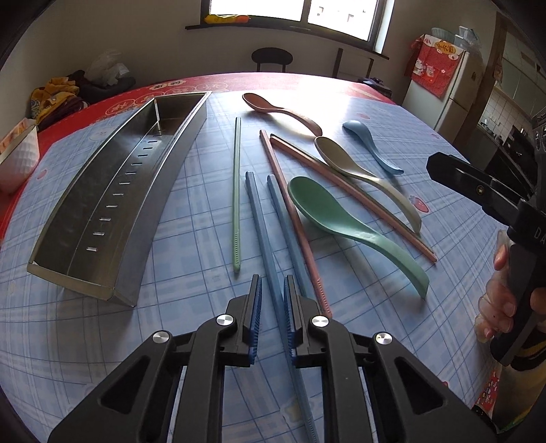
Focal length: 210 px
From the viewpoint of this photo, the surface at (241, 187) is 18.6 centimeters away.
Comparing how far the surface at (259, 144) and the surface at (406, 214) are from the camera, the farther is the surface at (259, 144).
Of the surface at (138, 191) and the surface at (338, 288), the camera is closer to the surface at (338, 288).
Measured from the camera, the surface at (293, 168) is 21.1 centimeters away.
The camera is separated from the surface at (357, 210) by 18.5 centimeters.
